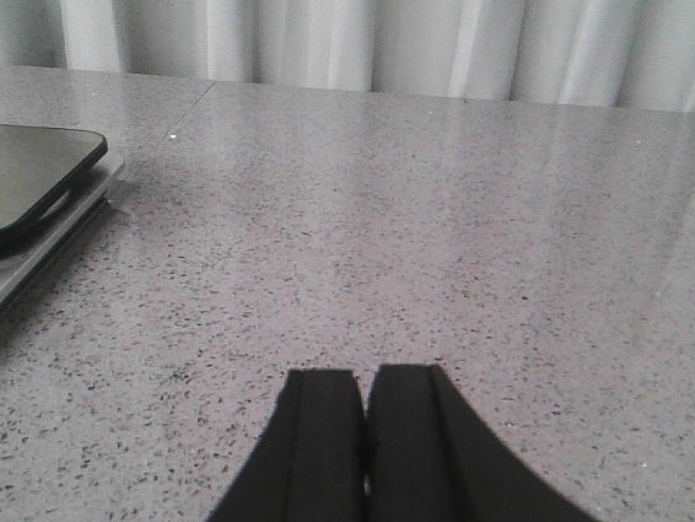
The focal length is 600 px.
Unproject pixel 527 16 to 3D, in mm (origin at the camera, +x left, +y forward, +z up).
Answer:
(-197, 661, 268)

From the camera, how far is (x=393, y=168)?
457 millimetres

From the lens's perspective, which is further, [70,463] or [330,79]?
[330,79]

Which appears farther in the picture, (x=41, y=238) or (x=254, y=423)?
(x=41, y=238)

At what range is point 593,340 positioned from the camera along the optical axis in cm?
27.7

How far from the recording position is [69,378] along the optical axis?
0.765 ft

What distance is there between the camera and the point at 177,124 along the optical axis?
1.702ft

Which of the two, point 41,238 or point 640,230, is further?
point 640,230

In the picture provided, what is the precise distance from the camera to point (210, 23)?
643mm

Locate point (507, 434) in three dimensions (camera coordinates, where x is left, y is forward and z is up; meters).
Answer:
(-0.058, 0.222, -0.063)

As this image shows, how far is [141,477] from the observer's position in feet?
0.643

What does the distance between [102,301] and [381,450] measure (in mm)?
225

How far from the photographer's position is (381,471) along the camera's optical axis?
0.084 meters

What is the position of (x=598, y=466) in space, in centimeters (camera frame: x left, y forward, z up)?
(-8.7, 21.2, -7.1)

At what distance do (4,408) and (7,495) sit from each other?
4.1cm

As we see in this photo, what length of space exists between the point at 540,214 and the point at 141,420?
28.5cm

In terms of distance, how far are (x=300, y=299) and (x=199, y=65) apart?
48.3 centimetres

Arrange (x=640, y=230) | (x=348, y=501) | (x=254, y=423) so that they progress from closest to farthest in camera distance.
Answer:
(x=348, y=501), (x=254, y=423), (x=640, y=230)

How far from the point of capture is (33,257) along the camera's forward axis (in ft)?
0.881

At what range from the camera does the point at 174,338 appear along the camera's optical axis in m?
0.259

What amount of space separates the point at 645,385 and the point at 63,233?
274 millimetres

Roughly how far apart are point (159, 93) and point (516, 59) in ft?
1.278

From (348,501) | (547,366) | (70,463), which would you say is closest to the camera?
(348,501)
